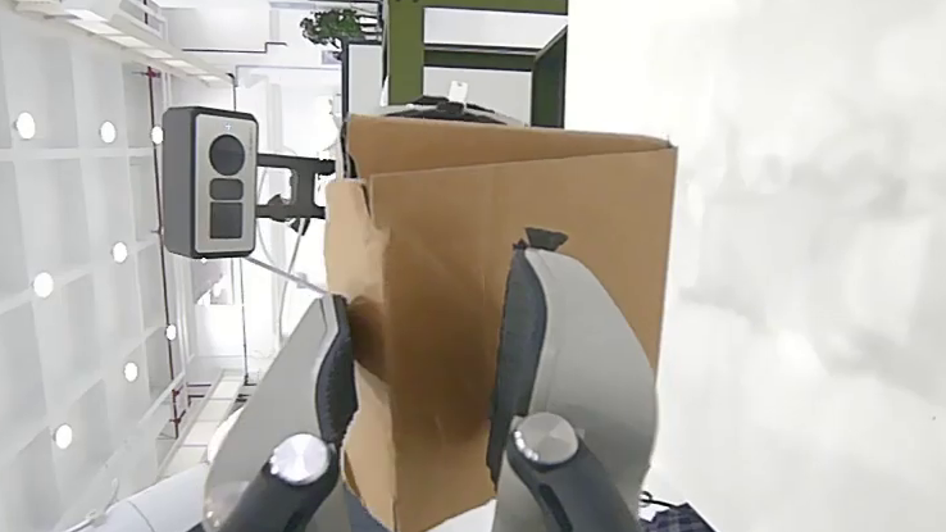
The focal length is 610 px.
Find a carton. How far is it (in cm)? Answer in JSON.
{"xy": [441, 212], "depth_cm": 12.5}
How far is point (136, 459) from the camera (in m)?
6.19
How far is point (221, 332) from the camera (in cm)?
663.7
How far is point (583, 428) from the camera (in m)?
0.10
